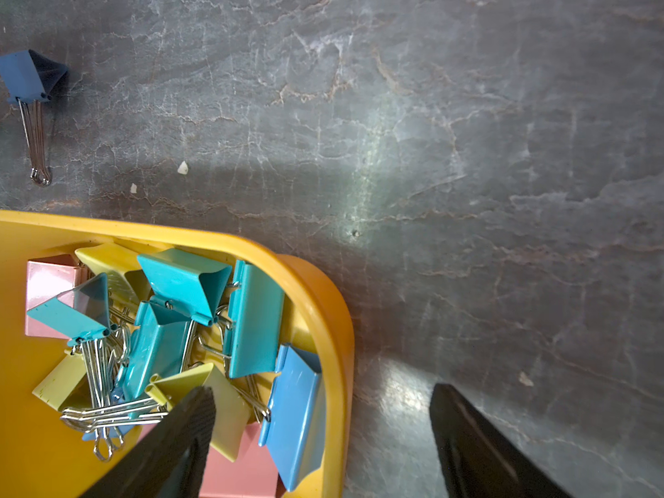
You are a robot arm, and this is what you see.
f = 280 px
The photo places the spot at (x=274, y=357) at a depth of 5.7 inches.
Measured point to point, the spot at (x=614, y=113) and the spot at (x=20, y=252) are 12.5 inches apart.
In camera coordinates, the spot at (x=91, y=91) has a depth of 8.4 inches.
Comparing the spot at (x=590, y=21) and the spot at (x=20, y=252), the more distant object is the spot at (x=20, y=252).
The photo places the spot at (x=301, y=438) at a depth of 4.9 inches.
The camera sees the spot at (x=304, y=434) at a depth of 4.9 inches.
